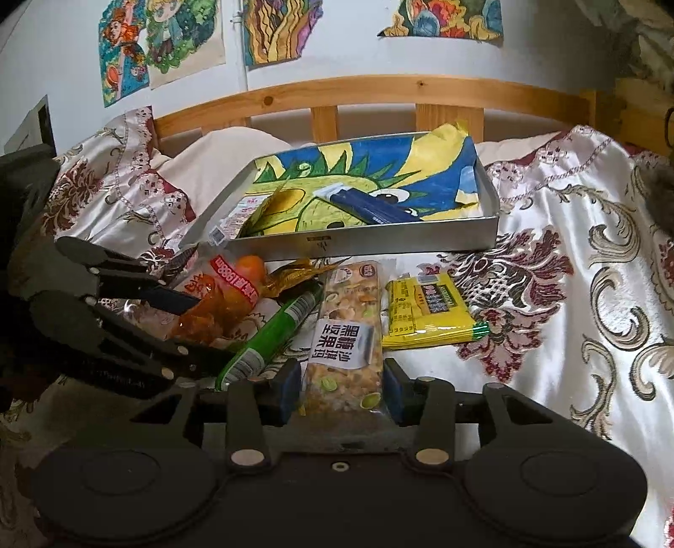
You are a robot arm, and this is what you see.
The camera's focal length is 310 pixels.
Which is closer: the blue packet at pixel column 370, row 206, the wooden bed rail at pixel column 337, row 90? blue packet
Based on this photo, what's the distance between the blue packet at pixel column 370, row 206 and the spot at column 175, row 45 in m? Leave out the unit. 0.692
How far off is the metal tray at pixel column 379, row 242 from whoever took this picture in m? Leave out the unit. 0.284
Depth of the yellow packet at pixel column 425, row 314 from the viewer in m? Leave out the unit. 0.181
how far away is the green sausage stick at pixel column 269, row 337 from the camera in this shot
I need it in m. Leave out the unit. 0.193
